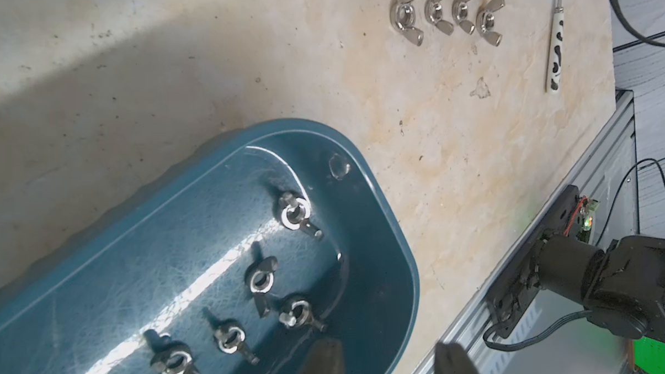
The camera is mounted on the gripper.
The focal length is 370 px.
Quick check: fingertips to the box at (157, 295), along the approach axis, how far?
7.3 cm.
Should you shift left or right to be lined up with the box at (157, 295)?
Left.
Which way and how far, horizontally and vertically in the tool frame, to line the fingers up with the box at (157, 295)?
11.1 cm to the left / 6.5 cm down.
